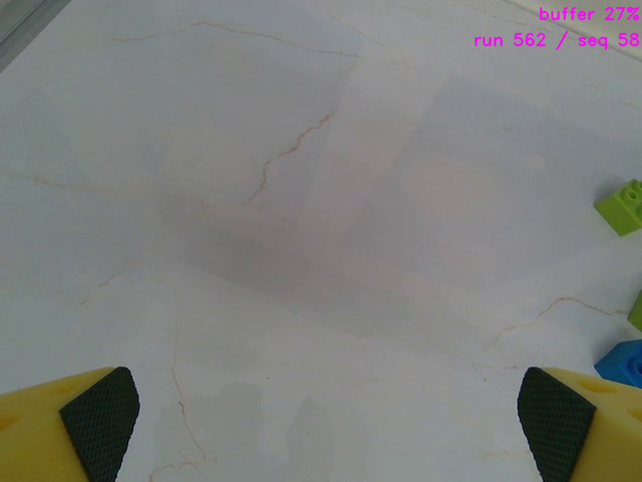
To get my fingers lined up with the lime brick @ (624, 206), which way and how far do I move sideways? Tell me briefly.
From here, 22.3 cm to the right.
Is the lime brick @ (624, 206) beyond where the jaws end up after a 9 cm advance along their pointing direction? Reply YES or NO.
YES
